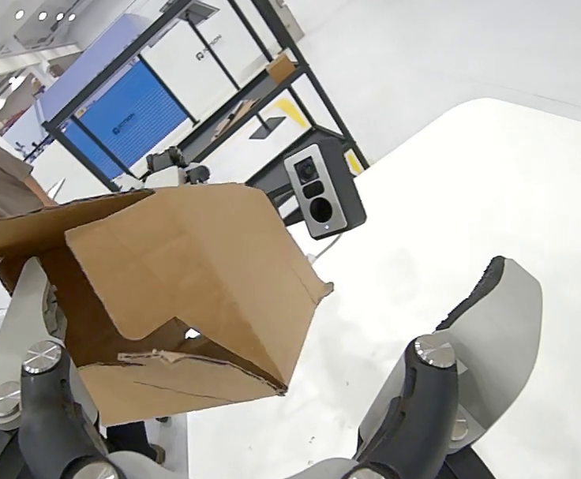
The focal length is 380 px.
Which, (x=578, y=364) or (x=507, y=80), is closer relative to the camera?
(x=578, y=364)

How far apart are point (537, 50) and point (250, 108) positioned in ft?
4.088

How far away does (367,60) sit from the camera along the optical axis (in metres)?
2.635

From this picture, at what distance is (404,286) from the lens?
0.442 m

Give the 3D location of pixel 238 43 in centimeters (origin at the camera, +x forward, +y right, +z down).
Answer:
(369.5, -57.6, -193.4)

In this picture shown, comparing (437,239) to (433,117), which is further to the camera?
(433,117)

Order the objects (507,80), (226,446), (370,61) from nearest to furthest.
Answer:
(226,446) < (507,80) < (370,61)

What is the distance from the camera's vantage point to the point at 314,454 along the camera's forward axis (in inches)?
14.48

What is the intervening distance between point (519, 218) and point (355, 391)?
24.6 cm

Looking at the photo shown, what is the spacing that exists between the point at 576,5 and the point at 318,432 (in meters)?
2.112

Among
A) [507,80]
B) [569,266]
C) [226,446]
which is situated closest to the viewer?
[569,266]

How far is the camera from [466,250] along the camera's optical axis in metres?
0.426

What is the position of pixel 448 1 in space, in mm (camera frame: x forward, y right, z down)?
(2490, 996, -1519)

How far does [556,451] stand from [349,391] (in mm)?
178

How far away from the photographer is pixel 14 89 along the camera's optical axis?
4707mm

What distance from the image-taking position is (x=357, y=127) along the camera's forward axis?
2.083 m

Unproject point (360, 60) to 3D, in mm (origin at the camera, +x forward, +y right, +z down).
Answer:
(2705, 450, -1244)

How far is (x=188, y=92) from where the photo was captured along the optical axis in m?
3.667

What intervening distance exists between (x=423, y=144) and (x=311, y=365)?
1.202ft

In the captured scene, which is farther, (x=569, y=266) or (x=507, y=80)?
(x=507, y=80)

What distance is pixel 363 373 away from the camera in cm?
39.7

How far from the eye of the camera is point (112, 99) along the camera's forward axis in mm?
3282

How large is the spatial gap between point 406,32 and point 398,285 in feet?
8.557
